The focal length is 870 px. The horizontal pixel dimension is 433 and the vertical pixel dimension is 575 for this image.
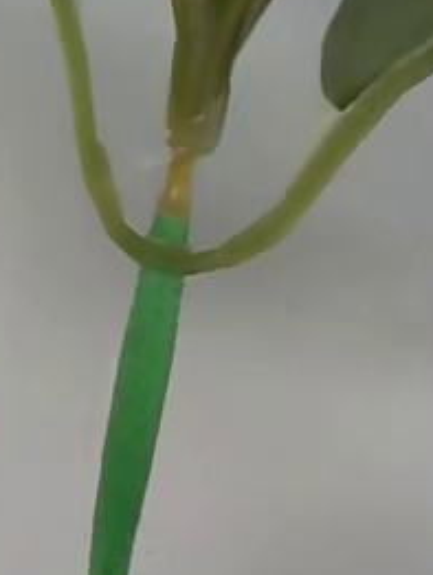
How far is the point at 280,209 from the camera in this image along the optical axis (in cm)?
17.8

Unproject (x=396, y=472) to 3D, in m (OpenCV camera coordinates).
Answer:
(0.037, 0.039, 0.183)

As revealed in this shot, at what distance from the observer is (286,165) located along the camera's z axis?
178 mm

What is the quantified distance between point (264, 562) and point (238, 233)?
0.07 meters

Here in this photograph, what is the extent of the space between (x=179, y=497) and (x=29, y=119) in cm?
8.4

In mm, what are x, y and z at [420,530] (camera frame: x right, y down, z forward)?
(42, 51, 184)

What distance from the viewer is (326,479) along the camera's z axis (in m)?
0.18

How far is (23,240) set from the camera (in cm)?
17.5

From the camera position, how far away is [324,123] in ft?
0.58

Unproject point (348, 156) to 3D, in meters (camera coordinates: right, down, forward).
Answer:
(0.026, -0.026, 0.179)

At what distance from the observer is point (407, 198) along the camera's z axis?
0.592ft

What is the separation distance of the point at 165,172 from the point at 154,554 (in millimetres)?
80

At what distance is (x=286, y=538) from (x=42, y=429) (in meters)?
0.06

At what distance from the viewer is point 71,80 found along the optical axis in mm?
174

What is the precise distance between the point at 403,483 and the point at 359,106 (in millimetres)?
78

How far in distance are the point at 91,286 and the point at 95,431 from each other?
30 mm

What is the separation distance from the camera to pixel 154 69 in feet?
0.58

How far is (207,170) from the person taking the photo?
0.580 ft
